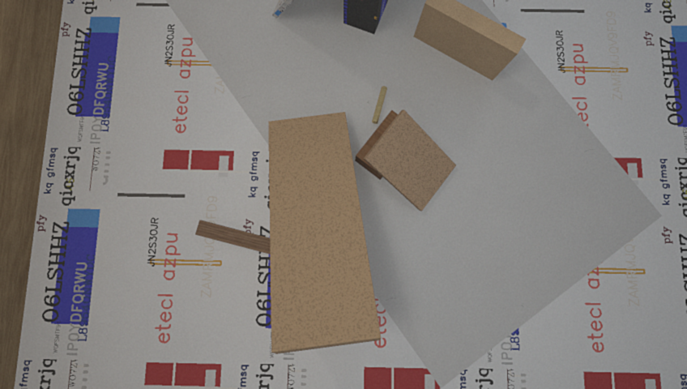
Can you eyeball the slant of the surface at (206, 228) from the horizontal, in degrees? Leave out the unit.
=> 0
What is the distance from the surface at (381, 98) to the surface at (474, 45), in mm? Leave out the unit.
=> 122
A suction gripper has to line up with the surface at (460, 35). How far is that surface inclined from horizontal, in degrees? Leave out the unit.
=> 90
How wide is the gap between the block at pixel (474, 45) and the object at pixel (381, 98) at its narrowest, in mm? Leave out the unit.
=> 80
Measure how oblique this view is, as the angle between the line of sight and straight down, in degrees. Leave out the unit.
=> 7
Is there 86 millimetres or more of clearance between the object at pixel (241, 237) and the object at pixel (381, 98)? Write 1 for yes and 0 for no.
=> 1
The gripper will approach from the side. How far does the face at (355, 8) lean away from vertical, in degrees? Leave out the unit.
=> 0
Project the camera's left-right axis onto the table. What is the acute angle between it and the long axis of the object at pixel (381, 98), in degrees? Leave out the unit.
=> 74
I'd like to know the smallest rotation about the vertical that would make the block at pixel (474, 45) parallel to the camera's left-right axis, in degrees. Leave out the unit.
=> 31
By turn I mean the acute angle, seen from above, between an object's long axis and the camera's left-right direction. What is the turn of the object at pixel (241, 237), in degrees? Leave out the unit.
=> 14
